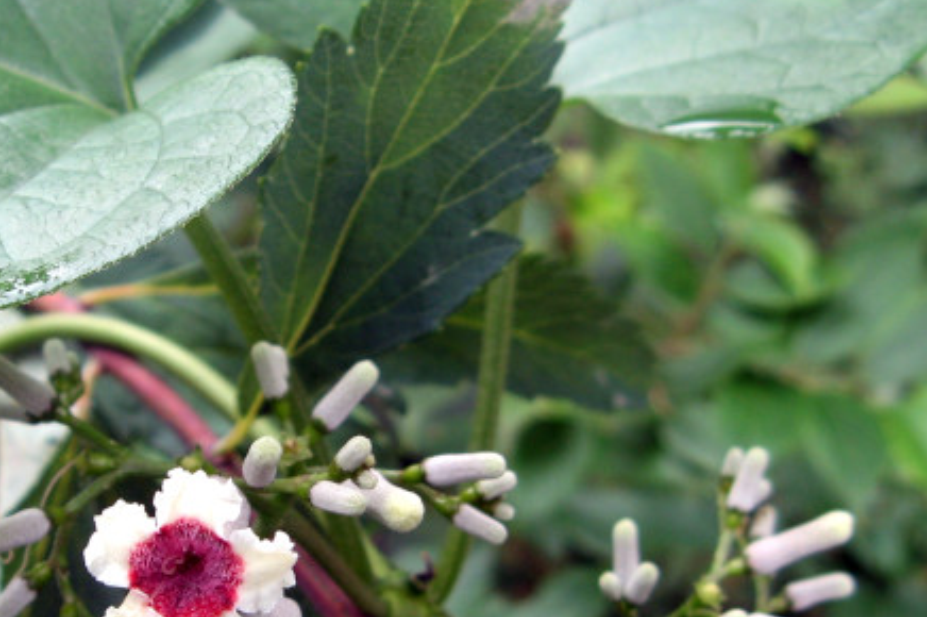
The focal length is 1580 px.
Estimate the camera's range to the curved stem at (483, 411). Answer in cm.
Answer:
That's 8.6 cm.
